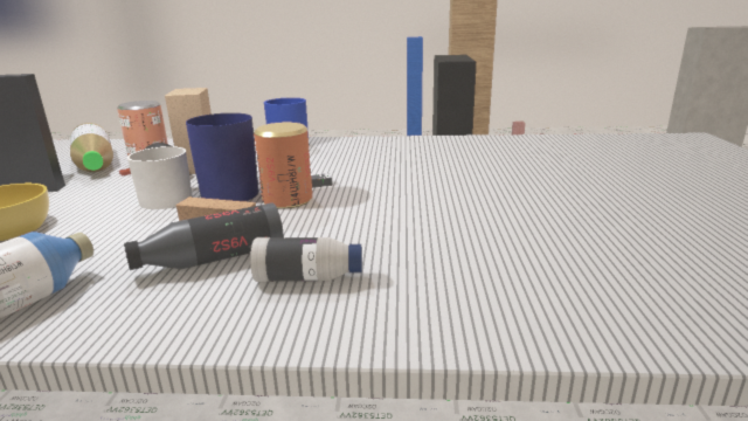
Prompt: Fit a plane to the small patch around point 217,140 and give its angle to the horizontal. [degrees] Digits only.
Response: 89

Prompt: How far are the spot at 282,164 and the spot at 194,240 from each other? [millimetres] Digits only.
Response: 189

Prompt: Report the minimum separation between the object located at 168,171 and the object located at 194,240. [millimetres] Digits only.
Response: 170

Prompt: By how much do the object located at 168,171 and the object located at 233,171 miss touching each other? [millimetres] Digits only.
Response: 9

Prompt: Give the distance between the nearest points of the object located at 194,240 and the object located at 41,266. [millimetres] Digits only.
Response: 33

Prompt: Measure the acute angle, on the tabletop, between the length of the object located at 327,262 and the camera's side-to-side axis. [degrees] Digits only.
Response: 1

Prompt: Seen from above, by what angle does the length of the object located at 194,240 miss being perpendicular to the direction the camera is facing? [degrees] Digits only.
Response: 28

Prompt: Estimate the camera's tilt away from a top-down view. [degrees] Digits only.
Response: 68

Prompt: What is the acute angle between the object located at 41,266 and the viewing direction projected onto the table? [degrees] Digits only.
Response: 29

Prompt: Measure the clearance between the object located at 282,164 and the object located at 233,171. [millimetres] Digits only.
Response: 15

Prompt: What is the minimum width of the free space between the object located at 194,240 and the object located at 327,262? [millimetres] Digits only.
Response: 24

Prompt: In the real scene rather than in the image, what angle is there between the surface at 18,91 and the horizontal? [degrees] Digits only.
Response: 90

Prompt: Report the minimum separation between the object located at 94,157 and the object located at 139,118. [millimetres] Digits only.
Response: 22

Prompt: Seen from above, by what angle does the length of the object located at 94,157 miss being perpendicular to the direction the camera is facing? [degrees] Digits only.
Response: 60

